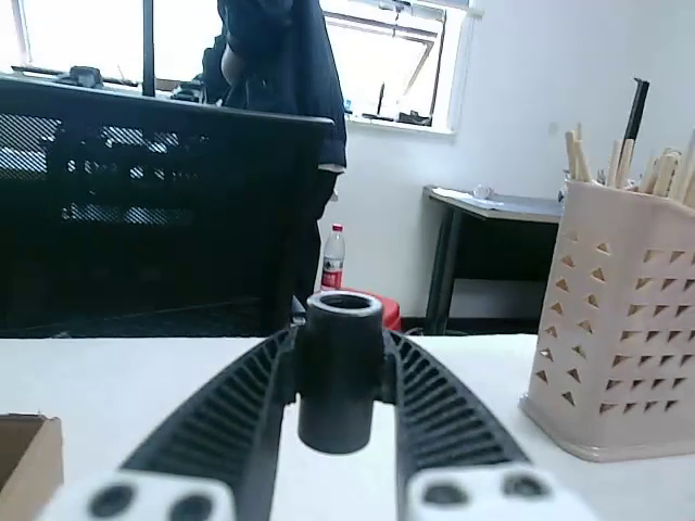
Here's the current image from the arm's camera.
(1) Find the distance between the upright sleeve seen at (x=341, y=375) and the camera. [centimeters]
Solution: 11.7 cm
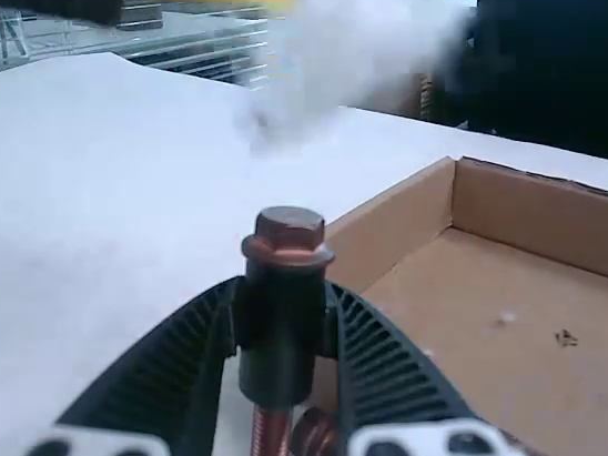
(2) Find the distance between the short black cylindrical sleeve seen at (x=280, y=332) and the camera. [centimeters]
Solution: 11.6 cm
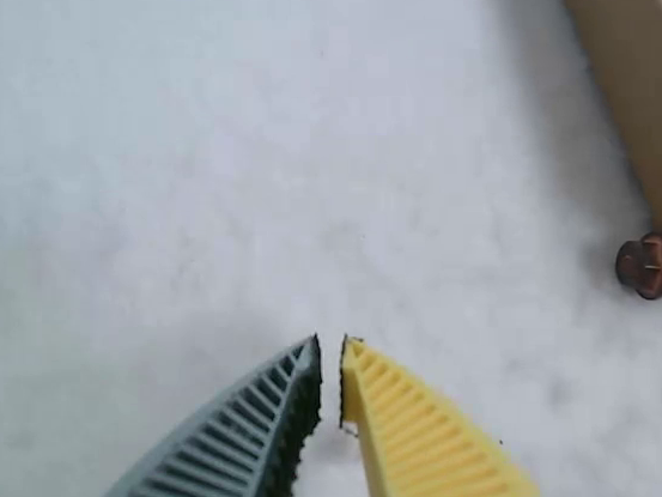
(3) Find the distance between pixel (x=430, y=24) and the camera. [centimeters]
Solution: 21.6 cm
